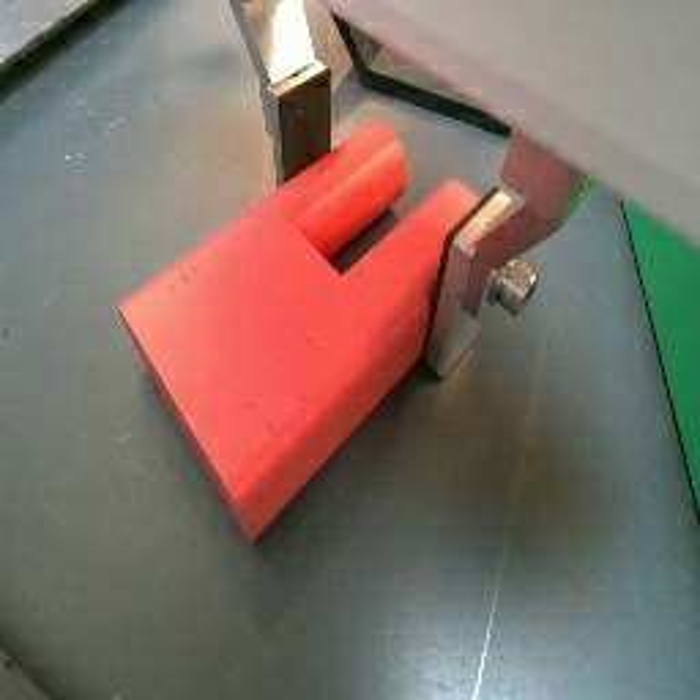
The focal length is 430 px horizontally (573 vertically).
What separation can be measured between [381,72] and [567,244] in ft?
0.342

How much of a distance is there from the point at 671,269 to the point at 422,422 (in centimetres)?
9.3

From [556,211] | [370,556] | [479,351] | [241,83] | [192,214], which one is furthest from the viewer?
[241,83]

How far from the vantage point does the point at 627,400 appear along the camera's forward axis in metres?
0.132

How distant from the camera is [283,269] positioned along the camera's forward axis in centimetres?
12.2

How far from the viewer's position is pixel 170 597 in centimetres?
10.5

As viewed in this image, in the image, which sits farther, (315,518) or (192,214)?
(192,214)

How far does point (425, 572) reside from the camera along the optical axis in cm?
10.9

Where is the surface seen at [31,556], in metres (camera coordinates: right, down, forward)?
(-0.080, 0.039, 0.109)

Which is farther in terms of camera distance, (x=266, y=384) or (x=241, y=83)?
(x=241, y=83)

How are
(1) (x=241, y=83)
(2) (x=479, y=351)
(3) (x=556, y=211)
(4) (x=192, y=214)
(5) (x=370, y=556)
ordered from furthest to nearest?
(1) (x=241, y=83) → (4) (x=192, y=214) → (2) (x=479, y=351) → (5) (x=370, y=556) → (3) (x=556, y=211)

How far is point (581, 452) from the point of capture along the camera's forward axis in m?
0.124

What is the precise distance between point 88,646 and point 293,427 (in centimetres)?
6.2

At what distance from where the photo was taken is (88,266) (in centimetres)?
15.4

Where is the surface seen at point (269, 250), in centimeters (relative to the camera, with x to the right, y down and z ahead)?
(-2.1, -2.3, 12.5)

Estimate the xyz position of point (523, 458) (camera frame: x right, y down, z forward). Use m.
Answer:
(0.052, 0.023, 0.123)

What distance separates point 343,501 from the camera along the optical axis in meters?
0.117

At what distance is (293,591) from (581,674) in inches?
2.72

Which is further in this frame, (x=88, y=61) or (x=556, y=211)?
(x=88, y=61)

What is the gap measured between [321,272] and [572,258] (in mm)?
99

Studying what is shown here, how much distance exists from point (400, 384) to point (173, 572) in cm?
7.4

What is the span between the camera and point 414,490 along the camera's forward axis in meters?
0.118

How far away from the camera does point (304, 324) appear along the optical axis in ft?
0.373
